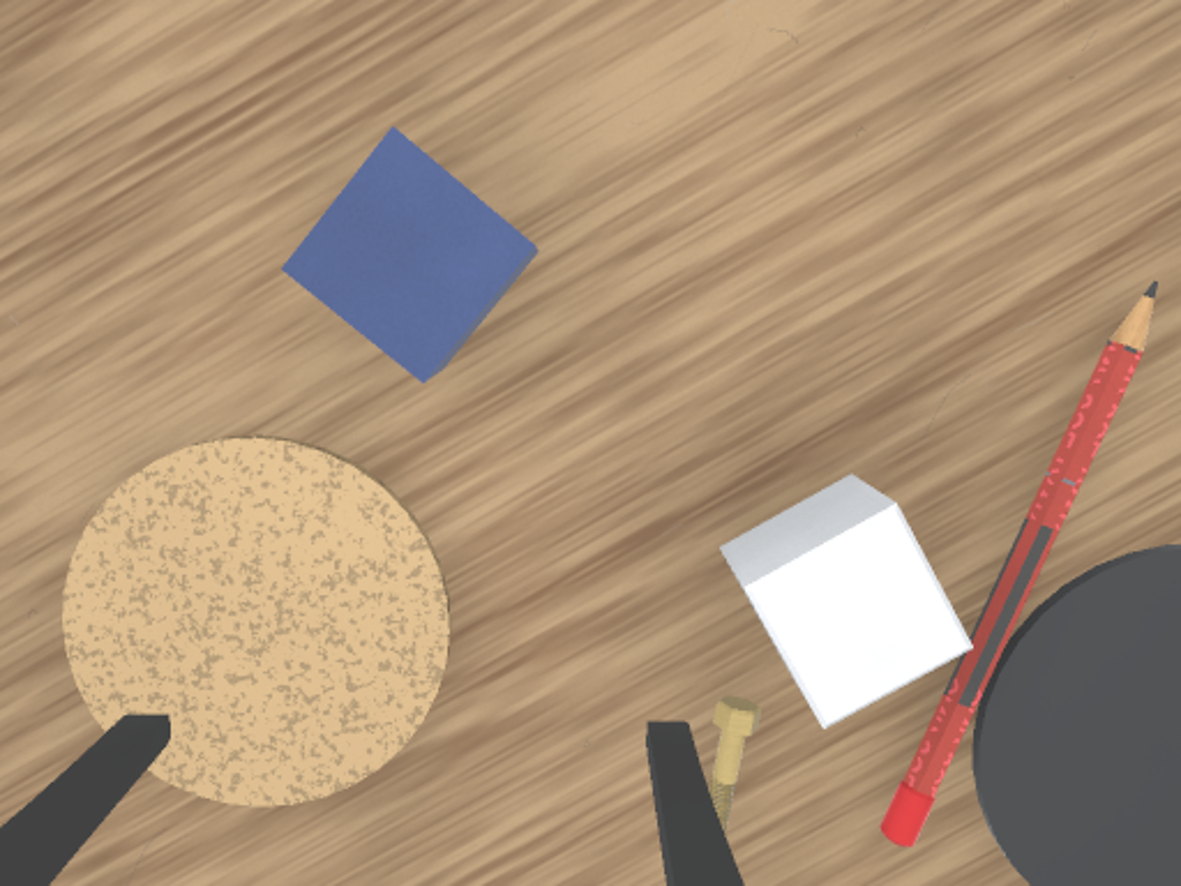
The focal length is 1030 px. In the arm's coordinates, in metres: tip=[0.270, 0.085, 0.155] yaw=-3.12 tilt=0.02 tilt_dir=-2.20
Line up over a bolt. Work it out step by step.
Bolt: pixel (730, 748)
Where the gripper would land: (472, 544)
Gap right in the picture: about 0.061 m
Gap up in the picture: about -0.046 m
Picture right, in the arm's axes = (cos(yaw), sin(yaw)) = (cos(-3.12), sin(-3.12)) = (-1.000, -0.022)
Picture up, in the arm's axes = (-sin(yaw), cos(yaw)) = (0.022, -1.000)
Move = gap right * picture right + gap up * picture up = 0.061 * (-1.000, -0.022) + (-0.046) * (0.022, -1.000) = (-0.062, 0.045) m
Goal = tip + move = (0.270, 0.085) + (-0.062, 0.045) = (0.208, 0.130) m
Distance to move = sqrt((-0.062)^2 + 0.045^2) = 0.077 m
Lined up already (within 0.02 m)? 0.077 >= 0.02, so no
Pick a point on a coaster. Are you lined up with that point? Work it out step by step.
Coaster: pixel (259, 617)
Where the gripper would land: (472, 544)
Gap right in the picture: about -0.048 m
Gap up in the picture: about -0.017 m
Picture right, in the arm's axes = (cos(yaw), sin(yaw)) = (cos(-3.12), sin(-3.12)) = (-1.000, -0.022)
Picture up, in the arm's axes = (-sin(yaw), cos(yaw)) = (0.022, -1.000)
Move = gap right * picture right + gap up * picture up = -0.048 * (-1.000, -0.022) + (-0.017) * (0.022, -1.000) = (0.048, 0.018) m
Goal = tip + move = (0.270, 0.085) + (0.048, 0.018) = (0.318, 0.103) m
Distance to move = sqrt(0.048^2 + 0.018^2) = 0.051 m
Lined up (within 0.02 m)? 0.051 >= 0.02, so no
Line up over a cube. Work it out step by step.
Cube: pixel (409, 257)
Where the gripper would land: (472, 544)
Gap right in the picture: about -0.010 m
Gap up in the picture: about 0.065 m
Picture right, in the arm's axes = (cos(yaw), sin(yaw)) = (cos(-3.12), sin(-3.12)) = (-1.000, -0.022)
Picture up, in the arm's axes = (-sin(yaw), cos(yaw)) = (0.022, -1.000)
Move = gap right * picture right + gap up * picture up = -0.010 * (-1.000, -0.022) + 0.065 * (0.022, -1.000) = (0.011, -0.065) m
Goal = tip + move = (0.270, 0.085) + (0.011, -0.065) = (0.281, 0.020) m
Distance to move = sqrt(0.011^2 + (-0.065)^2) = 0.066 m
Lined up already (within 0.02 m)? 0.066 >= 0.02, so no
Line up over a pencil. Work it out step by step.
Pencil: pixel (1018, 575)
Where the gripper would land: (472, 544)
Gap right in the picture: about 0.126 m
Gap up in the picture: about -0.004 m
Picture right, in the arm's axes = (cos(yaw), sin(yaw)) = (cos(-3.12), sin(-3.12)) = (-1.000, -0.022)
Picture up, in the arm's axes = (-sin(yaw), cos(yaw)) = (0.022, -1.000)
Move = gap right * picture right + gap up * picture up = 0.126 * (-1.000, -0.022) + (-0.004) * (0.022, -1.000) = (-0.126, 0.001) m
Goal = tip + move = (0.270, 0.085) + (-0.126, 0.001) = (0.144, 0.086) m
Distance to move = sqrt((-0.126)^2 + 0.001^2) = 0.126 m
Lined up already (within 0.02 m)? 0.126 >= 0.02, so no
